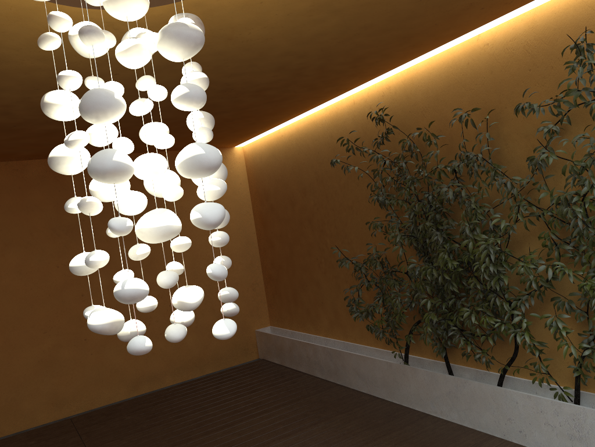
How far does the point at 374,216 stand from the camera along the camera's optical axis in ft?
16.8

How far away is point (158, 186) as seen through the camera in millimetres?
2116

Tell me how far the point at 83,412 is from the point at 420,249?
441 centimetres

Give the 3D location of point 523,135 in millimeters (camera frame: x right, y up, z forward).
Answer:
(1589, 620, 3627)

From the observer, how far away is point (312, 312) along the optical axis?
636cm

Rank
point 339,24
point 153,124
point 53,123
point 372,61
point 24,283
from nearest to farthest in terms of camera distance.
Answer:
1. point 153,124
2. point 339,24
3. point 372,61
4. point 53,123
5. point 24,283

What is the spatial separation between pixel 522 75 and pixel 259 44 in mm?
1826

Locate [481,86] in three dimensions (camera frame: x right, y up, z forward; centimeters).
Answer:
(138, 103, 386)

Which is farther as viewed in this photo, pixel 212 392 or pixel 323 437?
pixel 212 392

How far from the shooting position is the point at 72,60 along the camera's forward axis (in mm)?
3106

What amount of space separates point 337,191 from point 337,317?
1.46 metres

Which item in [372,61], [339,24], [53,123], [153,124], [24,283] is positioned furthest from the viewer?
[24,283]

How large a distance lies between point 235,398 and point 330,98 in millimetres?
3364

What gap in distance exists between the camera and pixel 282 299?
6.98m

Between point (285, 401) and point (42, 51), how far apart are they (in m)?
3.93

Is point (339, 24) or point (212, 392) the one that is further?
point (212, 392)

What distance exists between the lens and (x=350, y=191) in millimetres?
5387

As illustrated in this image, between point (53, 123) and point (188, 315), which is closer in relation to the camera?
point (188, 315)

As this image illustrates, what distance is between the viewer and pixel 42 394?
5849 mm

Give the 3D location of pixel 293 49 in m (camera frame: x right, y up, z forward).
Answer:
(-0.03, 1.19, 3.53)

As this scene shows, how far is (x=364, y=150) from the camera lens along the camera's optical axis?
4.63 m

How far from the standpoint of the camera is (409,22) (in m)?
3.36

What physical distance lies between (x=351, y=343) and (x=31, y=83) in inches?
158
